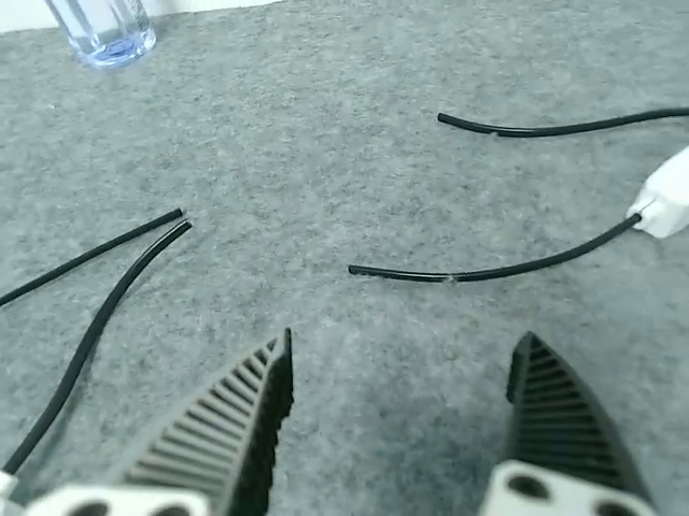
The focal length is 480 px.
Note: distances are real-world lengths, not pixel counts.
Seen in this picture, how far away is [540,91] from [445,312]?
0.167 m

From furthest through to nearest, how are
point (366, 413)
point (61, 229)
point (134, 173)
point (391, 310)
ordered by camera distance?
point (134, 173) → point (61, 229) → point (391, 310) → point (366, 413)

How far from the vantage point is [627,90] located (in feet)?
0.928

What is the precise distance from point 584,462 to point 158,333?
18.7cm

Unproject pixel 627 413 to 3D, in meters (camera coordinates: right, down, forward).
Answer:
(0.102, 0.056, 0.175)

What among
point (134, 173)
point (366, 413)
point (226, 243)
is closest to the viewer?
point (366, 413)

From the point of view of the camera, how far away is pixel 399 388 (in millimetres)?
191

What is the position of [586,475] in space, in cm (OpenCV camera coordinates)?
(3.9, 3.5, 7.7)

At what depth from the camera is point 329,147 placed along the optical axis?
28.5cm

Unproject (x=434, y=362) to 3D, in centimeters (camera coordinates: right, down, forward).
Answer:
(3.7, 4.2, 19.6)

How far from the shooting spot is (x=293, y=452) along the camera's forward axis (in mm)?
182

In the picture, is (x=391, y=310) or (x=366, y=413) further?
(x=391, y=310)

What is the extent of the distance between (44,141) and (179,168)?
109mm

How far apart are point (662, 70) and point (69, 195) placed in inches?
14.21

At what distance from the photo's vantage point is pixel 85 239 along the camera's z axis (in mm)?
263

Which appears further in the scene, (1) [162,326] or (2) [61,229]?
(2) [61,229]

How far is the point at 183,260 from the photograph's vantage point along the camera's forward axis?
24.5 cm

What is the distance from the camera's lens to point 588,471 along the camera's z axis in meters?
0.078

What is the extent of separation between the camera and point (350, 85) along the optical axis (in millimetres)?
321

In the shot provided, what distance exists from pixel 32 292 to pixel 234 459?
0.213 meters

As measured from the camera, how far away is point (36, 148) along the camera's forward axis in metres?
0.320

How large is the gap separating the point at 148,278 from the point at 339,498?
0.139 m

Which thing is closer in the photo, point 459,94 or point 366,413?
point 366,413
